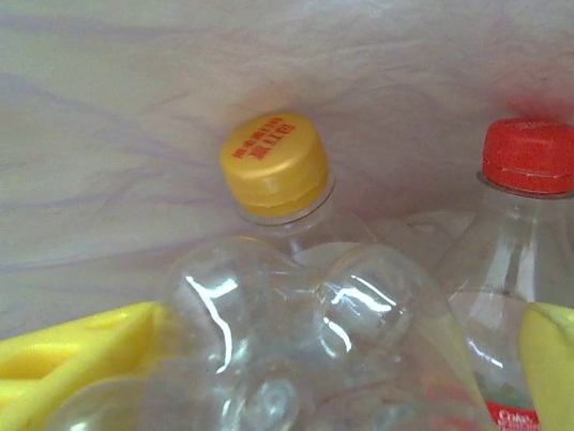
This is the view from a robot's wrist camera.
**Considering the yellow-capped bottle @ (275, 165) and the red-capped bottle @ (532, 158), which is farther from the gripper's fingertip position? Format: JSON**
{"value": "red-capped bottle"}

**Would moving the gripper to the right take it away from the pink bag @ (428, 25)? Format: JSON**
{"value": false}

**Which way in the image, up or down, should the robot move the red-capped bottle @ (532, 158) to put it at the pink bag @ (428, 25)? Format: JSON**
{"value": "up"}

